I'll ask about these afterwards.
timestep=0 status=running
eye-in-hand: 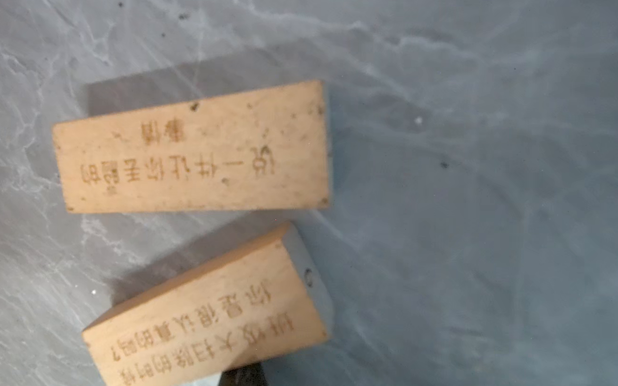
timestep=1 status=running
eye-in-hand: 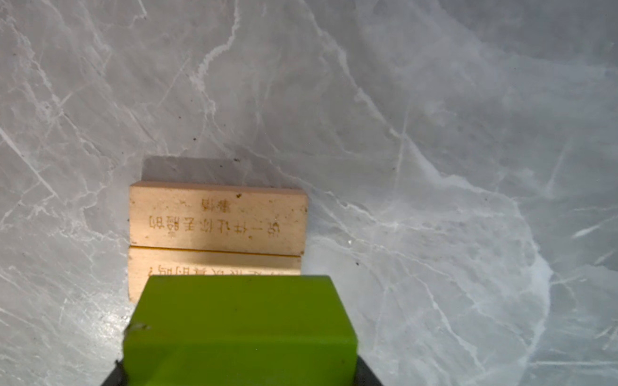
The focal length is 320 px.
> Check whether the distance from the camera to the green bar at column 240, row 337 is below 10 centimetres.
yes
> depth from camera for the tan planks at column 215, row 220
12.8 centimetres
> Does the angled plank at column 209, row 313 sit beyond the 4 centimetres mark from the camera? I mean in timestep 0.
yes
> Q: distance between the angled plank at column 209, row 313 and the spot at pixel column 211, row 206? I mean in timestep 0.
2.6 centimetres
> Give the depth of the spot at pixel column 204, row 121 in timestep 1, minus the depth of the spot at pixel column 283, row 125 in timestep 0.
6.7 centimetres
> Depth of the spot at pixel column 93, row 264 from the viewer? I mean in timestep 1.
13.5 centimetres
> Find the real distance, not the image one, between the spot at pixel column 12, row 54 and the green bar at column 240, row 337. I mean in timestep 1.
14.6 centimetres
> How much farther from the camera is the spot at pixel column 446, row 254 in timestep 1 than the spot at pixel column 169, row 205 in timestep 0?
9.0 centimetres
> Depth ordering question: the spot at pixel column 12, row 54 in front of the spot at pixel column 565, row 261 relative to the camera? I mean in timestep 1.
yes
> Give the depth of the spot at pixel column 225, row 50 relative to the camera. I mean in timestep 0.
8.0 centimetres
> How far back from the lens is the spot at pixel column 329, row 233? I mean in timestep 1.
15.3 centimetres
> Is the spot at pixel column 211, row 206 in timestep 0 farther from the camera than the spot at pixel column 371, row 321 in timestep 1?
no
